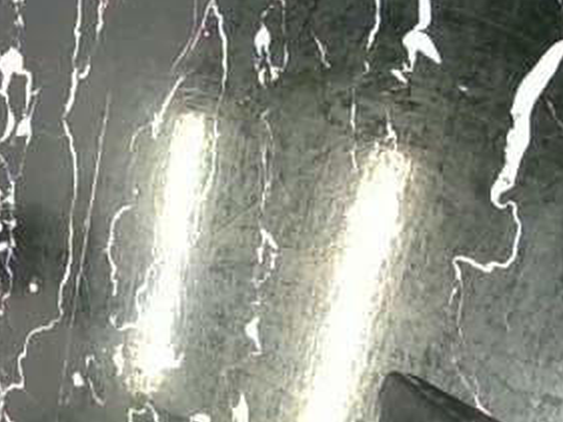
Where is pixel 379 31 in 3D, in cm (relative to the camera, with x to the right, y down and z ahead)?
(3.0, -5.6, 25.9)

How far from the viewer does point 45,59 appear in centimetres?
34.0

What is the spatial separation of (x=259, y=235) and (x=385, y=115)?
63 millimetres

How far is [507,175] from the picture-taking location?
242 mm

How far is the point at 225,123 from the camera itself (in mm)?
293

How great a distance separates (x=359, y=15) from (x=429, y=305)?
95mm

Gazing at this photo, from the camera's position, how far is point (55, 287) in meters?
0.349

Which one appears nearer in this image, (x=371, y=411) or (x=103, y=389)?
(x=371, y=411)

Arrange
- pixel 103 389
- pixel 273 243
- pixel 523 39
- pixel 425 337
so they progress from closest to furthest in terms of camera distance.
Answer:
pixel 523 39 → pixel 425 337 → pixel 273 243 → pixel 103 389

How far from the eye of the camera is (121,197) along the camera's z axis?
323 mm

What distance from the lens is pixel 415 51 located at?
254 millimetres

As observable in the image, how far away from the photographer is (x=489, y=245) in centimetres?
24.6

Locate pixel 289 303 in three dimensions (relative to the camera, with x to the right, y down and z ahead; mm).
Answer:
(2, 33, 284)

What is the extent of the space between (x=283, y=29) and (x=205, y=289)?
0.329 ft

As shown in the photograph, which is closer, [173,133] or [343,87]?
[343,87]

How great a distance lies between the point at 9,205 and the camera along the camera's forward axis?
36.1 centimetres

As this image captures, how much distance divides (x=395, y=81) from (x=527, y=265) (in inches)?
2.73

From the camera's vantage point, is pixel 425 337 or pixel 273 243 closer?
pixel 425 337

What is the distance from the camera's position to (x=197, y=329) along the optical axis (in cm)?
30.8

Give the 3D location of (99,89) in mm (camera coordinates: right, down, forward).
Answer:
(-76, -51, 324)

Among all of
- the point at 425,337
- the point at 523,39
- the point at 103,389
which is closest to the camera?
the point at 523,39

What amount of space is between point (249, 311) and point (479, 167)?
0.322 ft

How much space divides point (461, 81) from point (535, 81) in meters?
0.021
